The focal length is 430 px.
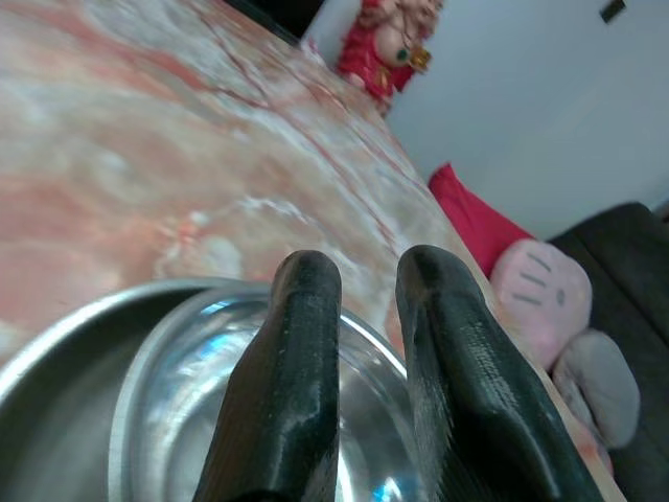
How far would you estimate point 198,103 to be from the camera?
38.2 cm

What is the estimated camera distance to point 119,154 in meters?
0.268

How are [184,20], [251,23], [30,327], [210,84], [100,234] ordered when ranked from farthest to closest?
[251,23] > [184,20] > [210,84] > [100,234] > [30,327]

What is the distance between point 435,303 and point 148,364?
93 mm

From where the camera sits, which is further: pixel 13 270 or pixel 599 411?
pixel 599 411

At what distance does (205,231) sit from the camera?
26.7cm

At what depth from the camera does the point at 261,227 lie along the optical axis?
308 mm

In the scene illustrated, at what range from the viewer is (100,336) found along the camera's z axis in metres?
0.156

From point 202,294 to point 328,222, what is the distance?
230 mm

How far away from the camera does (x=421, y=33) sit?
1.203 m

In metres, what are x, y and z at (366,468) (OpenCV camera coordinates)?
(0.012, 0.093, 0.185)

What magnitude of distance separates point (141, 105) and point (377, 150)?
1.256ft

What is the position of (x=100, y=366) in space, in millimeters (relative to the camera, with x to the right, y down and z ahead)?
(-88, 41, 157)

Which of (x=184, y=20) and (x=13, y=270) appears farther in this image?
(x=184, y=20)

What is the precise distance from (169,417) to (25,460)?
0.135ft

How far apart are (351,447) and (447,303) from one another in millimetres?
138

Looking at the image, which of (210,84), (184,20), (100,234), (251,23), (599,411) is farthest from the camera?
(599,411)

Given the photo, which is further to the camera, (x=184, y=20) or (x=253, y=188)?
(x=184, y=20)

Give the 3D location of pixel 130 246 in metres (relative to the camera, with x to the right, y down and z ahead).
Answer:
(-0.110, -0.005, 0.224)

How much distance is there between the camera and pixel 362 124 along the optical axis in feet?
2.250

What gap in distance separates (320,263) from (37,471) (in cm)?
11.5

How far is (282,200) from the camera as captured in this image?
0.354 m

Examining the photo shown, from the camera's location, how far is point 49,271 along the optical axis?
186 mm
